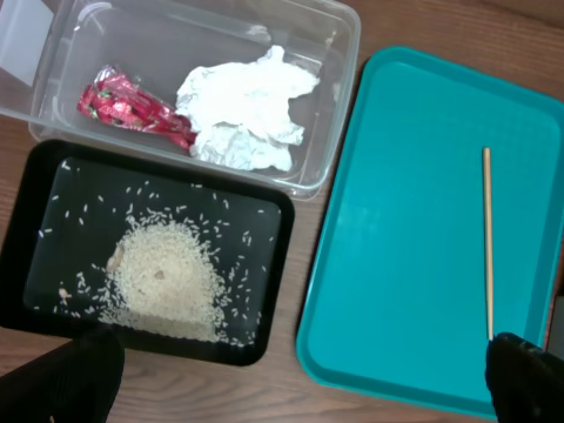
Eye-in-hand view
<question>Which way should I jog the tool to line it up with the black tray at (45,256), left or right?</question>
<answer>left</answer>
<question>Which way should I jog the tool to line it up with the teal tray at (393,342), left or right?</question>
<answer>right</answer>
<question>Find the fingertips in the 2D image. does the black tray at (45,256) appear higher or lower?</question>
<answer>higher</answer>
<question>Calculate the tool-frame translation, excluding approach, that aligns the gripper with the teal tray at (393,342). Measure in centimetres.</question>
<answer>10.4 centimetres to the right, 26.9 centimetres down</answer>
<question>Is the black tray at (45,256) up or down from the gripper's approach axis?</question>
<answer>down</answer>
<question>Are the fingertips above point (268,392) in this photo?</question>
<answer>yes</answer>
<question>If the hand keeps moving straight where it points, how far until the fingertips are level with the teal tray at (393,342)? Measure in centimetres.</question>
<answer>about 27.2 centimetres</answer>
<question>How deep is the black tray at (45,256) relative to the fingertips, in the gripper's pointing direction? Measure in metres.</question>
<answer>about 0.267 metres</answer>
